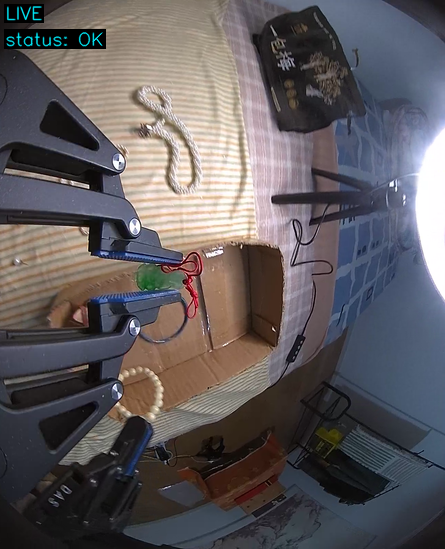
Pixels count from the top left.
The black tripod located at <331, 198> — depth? 26.7 cm
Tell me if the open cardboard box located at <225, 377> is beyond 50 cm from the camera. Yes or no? no
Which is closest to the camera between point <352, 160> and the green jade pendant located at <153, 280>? the green jade pendant located at <153, 280>
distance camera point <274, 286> 28.1 cm
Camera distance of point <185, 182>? 22.7 cm
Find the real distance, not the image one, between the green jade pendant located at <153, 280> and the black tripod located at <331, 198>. 26.9 cm
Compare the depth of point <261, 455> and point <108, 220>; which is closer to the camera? point <108, 220>
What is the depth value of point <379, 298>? 135.0 cm
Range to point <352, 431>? 120.1 cm
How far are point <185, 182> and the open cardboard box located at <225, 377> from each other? 25.6 cm
